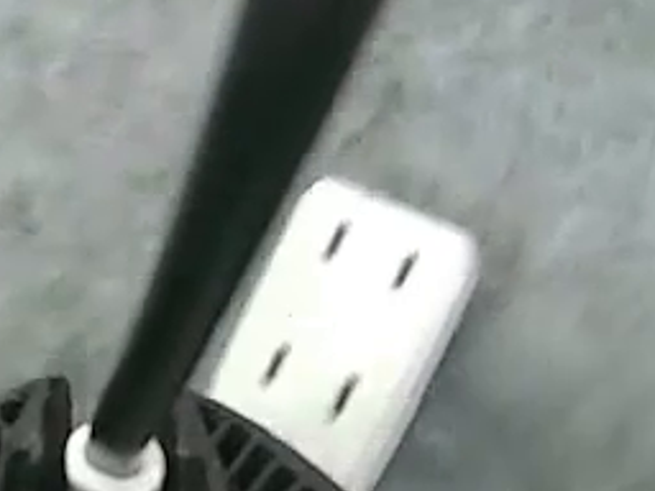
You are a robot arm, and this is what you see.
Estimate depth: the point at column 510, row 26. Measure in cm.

Roughly 22.0 centimeters.

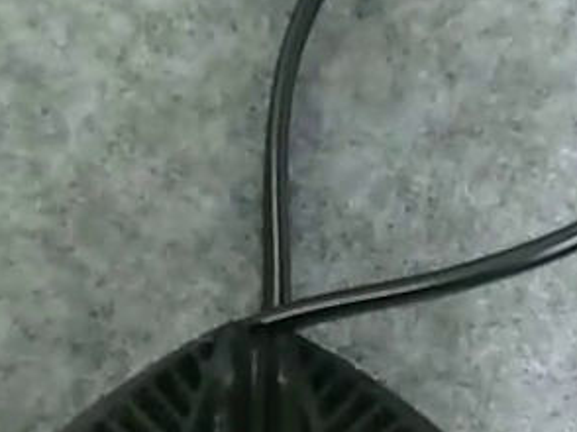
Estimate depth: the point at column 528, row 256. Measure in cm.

Roughly 12.2 centimeters.

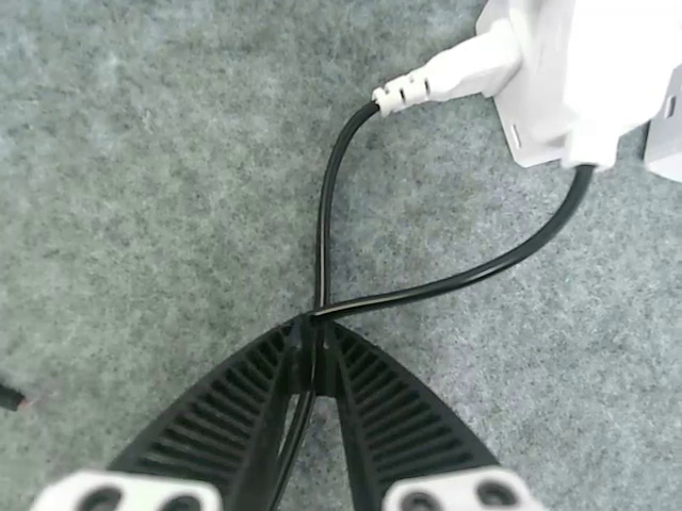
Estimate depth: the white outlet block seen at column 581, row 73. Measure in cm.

Roughly 10.2 centimeters.

